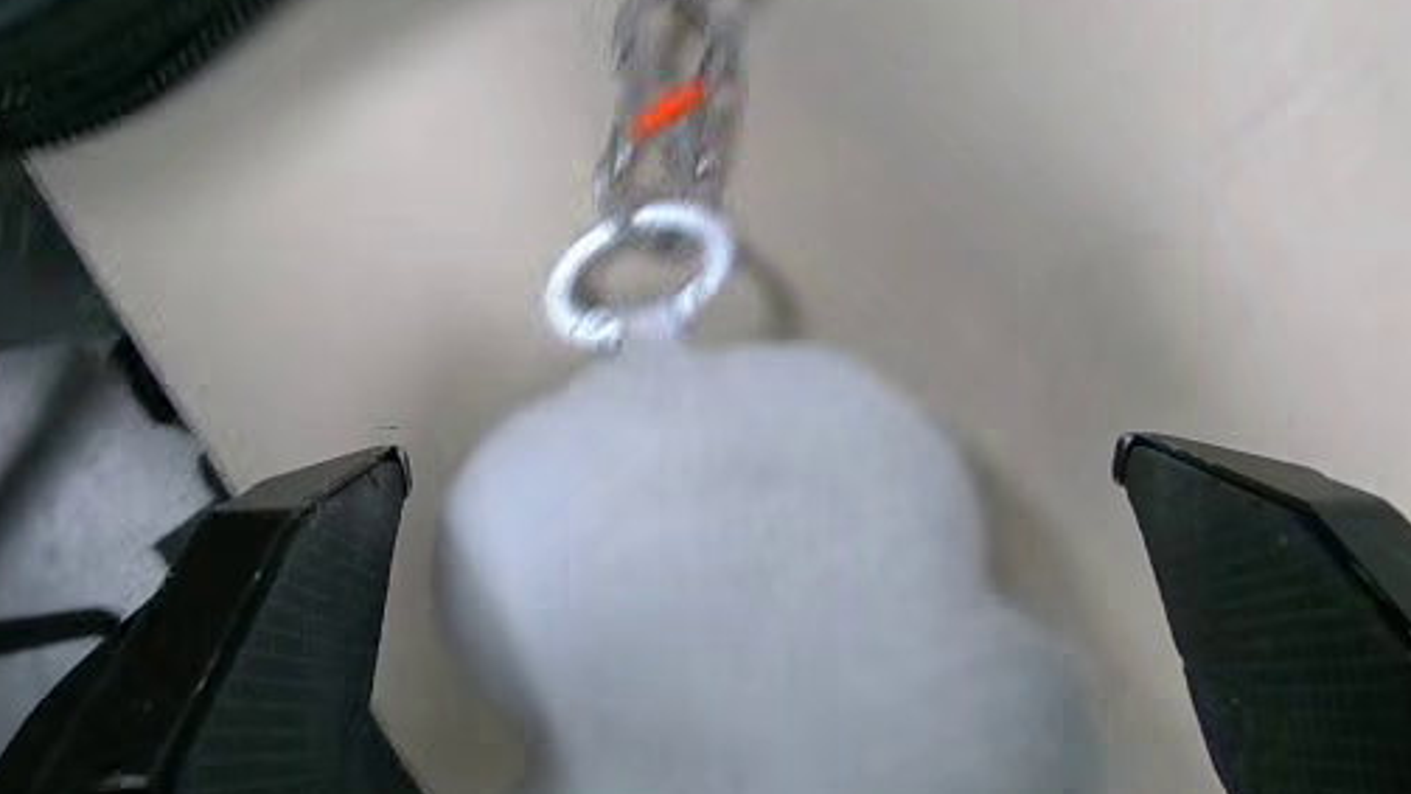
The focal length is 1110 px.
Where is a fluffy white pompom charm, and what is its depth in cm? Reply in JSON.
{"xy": [772, 666], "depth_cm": 8.9}
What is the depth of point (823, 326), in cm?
13.3
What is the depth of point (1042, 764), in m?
0.091
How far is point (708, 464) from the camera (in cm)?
9.5
